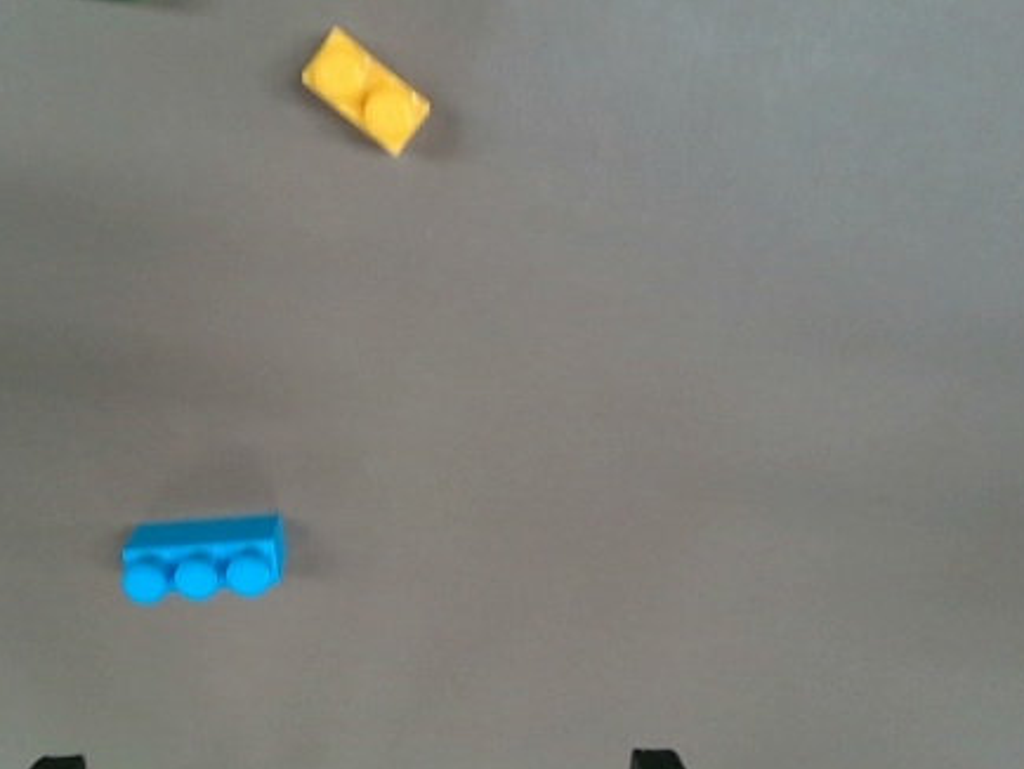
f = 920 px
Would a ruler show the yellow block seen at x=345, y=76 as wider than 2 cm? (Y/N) Y.
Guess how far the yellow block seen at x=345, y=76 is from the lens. Roughly 45.4 cm.
